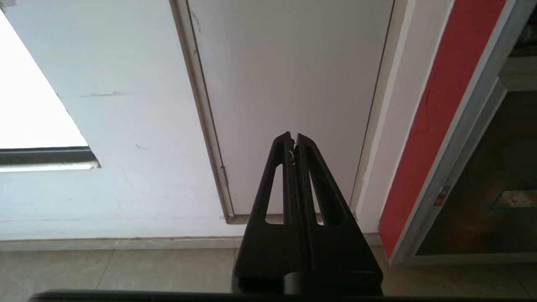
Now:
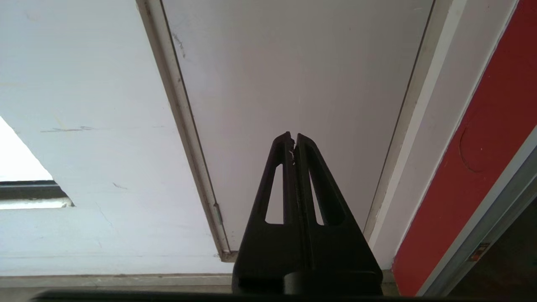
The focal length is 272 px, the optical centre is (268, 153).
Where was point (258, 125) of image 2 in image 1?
[259, 92]
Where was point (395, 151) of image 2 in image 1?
[375, 116]
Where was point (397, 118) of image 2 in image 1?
[375, 86]
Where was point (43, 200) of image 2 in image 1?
[73, 163]
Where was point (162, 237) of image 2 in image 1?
[175, 198]
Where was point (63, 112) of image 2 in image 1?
[99, 79]
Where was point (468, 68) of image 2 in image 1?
[428, 41]
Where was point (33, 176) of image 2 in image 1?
[67, 143]
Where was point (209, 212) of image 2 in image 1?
[216, 174]
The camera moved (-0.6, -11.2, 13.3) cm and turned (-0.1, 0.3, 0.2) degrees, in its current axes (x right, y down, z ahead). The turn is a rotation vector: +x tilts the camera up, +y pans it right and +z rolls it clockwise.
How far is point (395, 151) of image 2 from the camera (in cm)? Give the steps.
Match in image 1: (375, 116)
Lens distortion: small
Without the rotation = (375, 116) rotated by (0.1, -0.3, -0.2) degrees = (373, 115)
Shift in y = 115 - 151 = -36 px
Pixels from centre = 115 - 153 = -38 px
Depth = (focal length · move down - pixels from centre · move ahead) / shift = (272 · (-11.2) - (-38) · 13.3) / (-36) = (-3046.4 - (-505.4)) / (-36) = -2541 / (-36) = 70.6 cm
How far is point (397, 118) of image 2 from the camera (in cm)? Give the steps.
Match in image 1: (375, 86)
Lens distortion: small
Without the rotation = (375, 86) rotated by (0.1, -0.3, -0.2) degrees = (373, 85)
Shift in y = 85 - 118 = -33 px
Pixels from centre = 85 - 153 = -68 px
Depth = (focal length · move down - pixels from centre · move ahead) / shift = (272 · (-11.2) - (-68) · 13.3) / (-33) = (-3046.4 - (-904.4)) / (-33) = -2142 / (-33) = 64.9 cm
